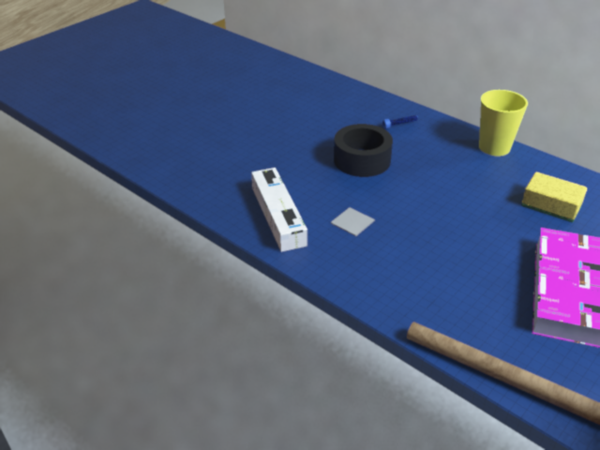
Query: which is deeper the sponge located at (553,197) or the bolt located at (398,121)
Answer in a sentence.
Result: The bolt is the more distant one.
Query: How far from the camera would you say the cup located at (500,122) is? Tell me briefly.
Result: Close to 1.23 m.
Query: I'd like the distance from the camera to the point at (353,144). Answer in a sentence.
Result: That's 1.30 m.
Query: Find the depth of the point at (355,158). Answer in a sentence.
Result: It's roughly 1.22 m from the lens.
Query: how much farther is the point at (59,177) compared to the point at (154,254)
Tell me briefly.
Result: Estimated 0.37 m.
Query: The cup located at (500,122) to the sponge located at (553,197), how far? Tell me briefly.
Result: Roughly 0.19 m in a straight line.
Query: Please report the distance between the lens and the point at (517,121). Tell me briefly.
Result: Estimated at 1.24 m.
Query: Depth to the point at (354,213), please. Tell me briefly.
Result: About 1.15 m from the camera.
